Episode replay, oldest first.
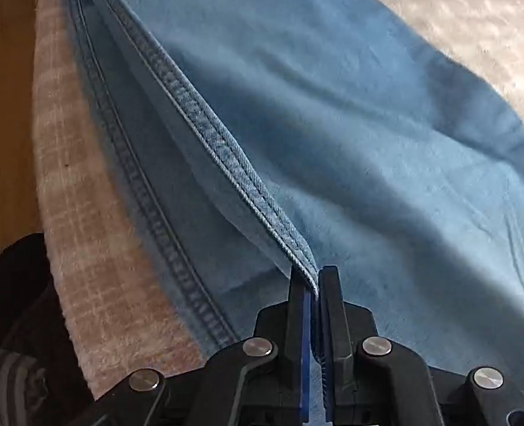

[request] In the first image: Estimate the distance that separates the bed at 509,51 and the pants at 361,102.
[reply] roughly 199 millimetres
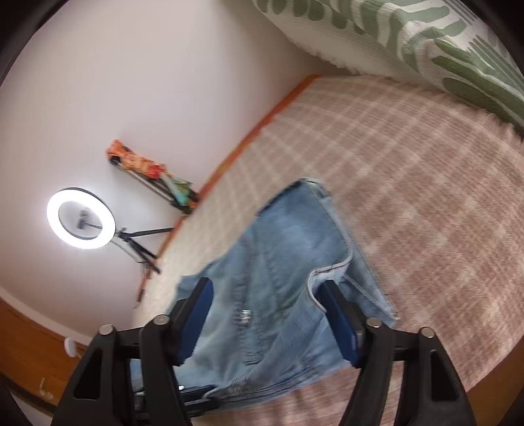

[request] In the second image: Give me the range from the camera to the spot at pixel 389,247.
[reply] roughly 153 millimetres
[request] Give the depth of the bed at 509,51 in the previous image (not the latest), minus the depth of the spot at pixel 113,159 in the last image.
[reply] -158 millimetres
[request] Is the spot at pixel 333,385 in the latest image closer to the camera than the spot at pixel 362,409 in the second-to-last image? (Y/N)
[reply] N
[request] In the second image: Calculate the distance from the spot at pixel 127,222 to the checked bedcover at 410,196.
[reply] roughly 773 millimetres
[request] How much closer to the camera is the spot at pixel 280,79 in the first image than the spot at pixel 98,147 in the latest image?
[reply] 210 millimetres
